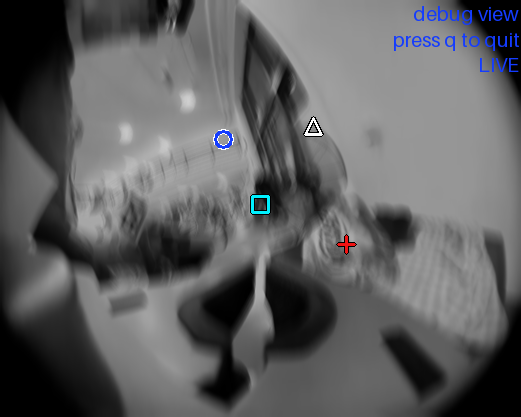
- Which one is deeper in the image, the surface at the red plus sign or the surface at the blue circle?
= surface at the blue circle
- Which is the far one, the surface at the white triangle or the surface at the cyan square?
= surface at the cyan square
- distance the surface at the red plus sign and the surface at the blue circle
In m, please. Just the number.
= 5.67
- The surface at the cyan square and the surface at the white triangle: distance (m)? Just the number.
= 2.80
